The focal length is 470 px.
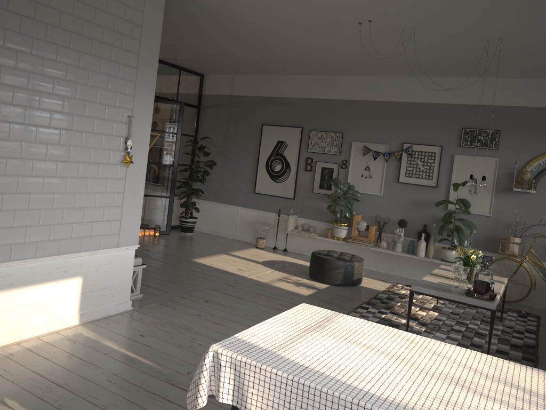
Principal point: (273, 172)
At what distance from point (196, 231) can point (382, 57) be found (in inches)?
188

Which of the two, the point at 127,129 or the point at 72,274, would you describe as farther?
the point at 127,129

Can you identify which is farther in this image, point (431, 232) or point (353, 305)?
point (431, 232)

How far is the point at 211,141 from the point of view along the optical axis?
29.5 ft

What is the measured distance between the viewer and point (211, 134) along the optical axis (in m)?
9.00

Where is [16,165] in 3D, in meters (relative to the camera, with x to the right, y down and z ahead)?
(-1.76, -0.05, 3.24)

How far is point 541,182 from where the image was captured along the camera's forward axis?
20.4 feet

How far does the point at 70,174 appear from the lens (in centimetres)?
362

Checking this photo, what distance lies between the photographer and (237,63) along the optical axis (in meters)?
7.64

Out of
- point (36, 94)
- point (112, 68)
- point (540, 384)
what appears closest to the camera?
point (540, 384)

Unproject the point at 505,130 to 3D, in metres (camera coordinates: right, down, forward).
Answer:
(3.18, -0.58, 6.47)

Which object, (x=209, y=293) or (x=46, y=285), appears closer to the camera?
(x=46, y=285)

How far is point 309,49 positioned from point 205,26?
1.40 meters

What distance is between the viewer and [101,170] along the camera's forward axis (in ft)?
12.7

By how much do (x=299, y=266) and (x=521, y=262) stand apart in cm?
296

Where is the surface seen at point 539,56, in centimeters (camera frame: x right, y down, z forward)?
(296, -129, 524)

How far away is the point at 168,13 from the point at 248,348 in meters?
4.38

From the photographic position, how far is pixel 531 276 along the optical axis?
19.9 ft

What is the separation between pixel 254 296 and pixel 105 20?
10.3ft

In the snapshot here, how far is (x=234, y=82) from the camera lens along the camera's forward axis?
8.77m

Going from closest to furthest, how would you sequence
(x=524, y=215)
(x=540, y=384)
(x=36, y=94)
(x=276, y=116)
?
1. (x=540, y=384)
2. (x=36, y=94)
3. (x=524, y=215)
4. (x=276, y=116)

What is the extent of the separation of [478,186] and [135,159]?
476cm

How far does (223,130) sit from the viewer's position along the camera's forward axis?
8868 millimetres
